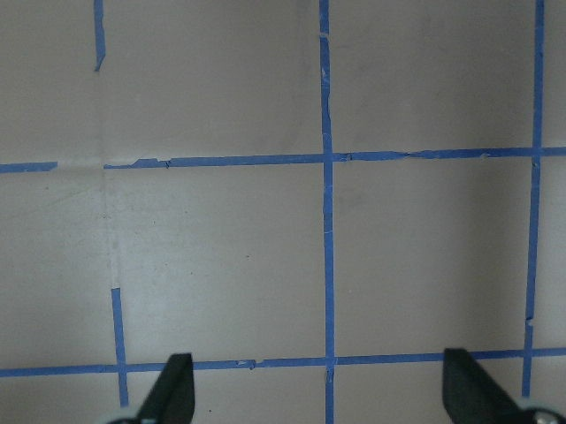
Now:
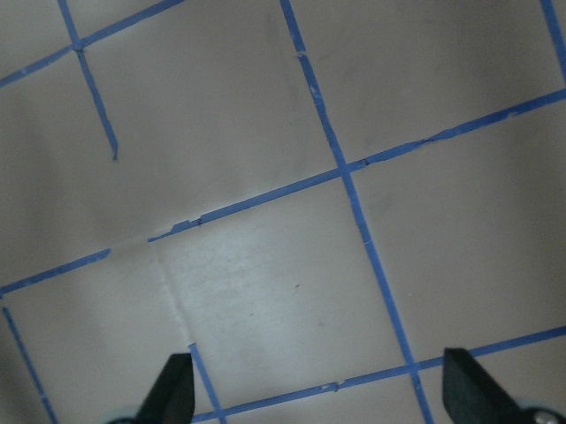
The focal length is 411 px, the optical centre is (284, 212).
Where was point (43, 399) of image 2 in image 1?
out of view
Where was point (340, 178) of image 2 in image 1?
[321, 164]
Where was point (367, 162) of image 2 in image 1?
[351, 158]
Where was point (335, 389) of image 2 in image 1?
[251, 367]
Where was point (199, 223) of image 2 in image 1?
[167, 166]
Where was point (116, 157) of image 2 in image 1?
[98, 69]
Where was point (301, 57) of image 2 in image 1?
[322, 38]
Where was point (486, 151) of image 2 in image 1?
[455, 181]
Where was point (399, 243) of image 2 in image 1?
[356, 241]
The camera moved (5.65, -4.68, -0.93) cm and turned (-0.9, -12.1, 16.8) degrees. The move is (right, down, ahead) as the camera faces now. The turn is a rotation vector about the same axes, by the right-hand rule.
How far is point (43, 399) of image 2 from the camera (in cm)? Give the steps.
Match in image 1: out of view, so can't triangulate
Depth ≈ 56.2 cm
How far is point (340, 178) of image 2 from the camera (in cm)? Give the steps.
Match in image 1: (321, 164)
Lens distortion: small
Without the rotation = (321, 164) rotated by (0.9, 12.1, -16.8) degrees = (393, 134)
Parallax in x = 393 − 340 = 53 px
Pixels from centre = 393 − 284 = 109 px
Depth = (focal length × move right − pixels from centre × move ahead) / parallax = (411 × 5.65 − 109 × (-0.93)) / 53 = (2322.15 − (-101.37)) / 53 = 2423.52 / 53 = 45.7 cm
